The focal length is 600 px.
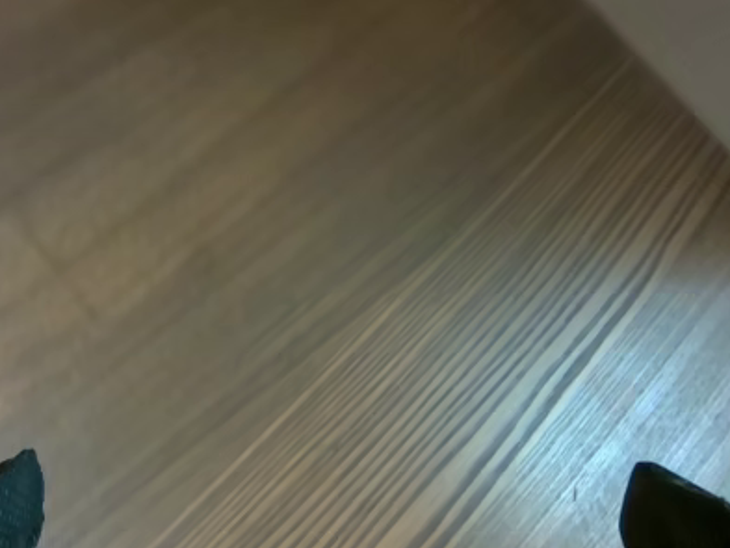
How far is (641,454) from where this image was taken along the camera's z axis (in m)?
0.466

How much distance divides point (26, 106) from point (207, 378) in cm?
22.2

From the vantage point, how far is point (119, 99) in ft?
1.357

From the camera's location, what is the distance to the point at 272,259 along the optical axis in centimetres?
41.9

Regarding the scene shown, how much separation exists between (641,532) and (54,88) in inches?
17.15

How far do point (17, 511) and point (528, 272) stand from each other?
0.426m

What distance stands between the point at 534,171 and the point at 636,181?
3.78 inches

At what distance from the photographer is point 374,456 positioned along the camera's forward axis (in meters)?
0.411

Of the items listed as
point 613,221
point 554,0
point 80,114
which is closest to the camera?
point 80,114

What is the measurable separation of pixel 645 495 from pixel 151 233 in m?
0.366

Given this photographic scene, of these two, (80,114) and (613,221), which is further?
(613,221)

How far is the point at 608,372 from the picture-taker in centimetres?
47.3

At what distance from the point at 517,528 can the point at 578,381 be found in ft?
0.384

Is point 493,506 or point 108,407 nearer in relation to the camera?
point 108,407

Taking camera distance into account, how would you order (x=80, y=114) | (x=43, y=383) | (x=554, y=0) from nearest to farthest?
(x=43, y=383)
(x=80, y=114)
(x=554, y=0)

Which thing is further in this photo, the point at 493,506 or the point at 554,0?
the point at 554,0

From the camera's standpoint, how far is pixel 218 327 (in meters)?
0.400

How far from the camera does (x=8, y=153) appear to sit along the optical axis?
386mm

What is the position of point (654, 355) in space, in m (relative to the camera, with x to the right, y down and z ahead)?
(0.228, 0.065, 0.488)

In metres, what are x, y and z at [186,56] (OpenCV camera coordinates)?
(-0.131, -0.160, 0.434)

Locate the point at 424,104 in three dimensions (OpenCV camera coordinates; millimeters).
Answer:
(46, -134, 479)

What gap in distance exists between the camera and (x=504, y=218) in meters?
0.476

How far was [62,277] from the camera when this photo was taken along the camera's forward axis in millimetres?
379
